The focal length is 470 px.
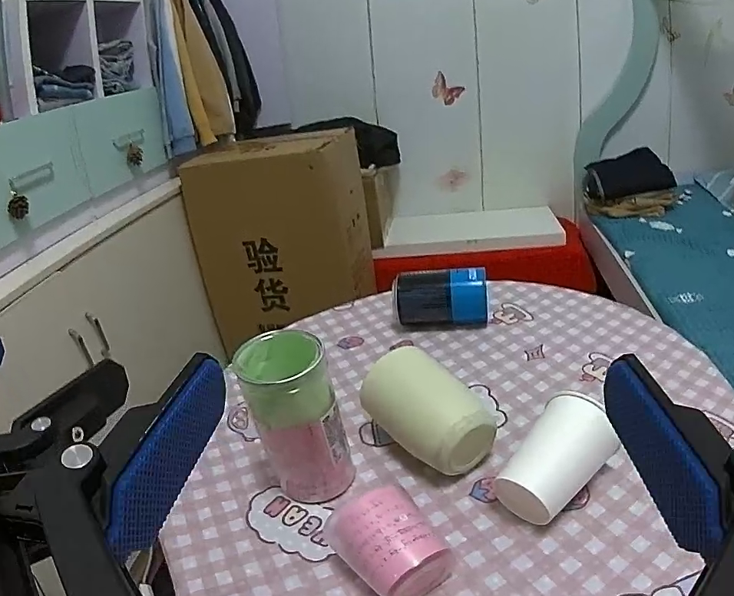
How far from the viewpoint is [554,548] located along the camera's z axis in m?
0.293

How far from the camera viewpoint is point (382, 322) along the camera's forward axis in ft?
2.035

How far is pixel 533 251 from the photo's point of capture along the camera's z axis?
1.530 m

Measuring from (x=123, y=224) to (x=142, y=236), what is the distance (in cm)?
7.9

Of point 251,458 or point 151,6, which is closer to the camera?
point 251,458

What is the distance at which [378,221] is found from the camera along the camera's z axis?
1604 millimetres

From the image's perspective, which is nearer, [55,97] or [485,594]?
[485,594]

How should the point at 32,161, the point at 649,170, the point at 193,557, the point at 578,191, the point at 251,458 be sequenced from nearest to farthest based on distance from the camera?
1. the point at 193,557
2. the point at 251,458
3. the point at 32,161
4. the point at 649,170
5. the point at 578,191

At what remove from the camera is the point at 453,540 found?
321 mm

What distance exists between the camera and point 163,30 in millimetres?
1165

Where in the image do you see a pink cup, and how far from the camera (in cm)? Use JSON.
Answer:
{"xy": [392, 544], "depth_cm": 26.9}

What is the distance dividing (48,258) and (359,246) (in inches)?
33.71

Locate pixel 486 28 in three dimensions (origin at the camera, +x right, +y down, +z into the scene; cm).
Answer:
(43.1, -98.2, 150.3)

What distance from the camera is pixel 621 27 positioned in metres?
1.390

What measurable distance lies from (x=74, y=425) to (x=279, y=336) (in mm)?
243

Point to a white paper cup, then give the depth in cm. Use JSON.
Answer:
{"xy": [557, 456], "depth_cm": 30.6}

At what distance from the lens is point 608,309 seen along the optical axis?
55.1 cm

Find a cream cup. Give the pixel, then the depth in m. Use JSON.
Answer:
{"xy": [431, 410], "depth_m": 0.368}

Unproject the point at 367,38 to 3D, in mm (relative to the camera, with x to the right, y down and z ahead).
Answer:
(-13, -963, 1590)

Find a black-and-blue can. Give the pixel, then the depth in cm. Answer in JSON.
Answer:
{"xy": [441, 296], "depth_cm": 55.4}

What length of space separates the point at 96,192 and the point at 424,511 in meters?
1.092

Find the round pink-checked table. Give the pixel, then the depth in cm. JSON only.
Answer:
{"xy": [565, 594], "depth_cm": 25.6}
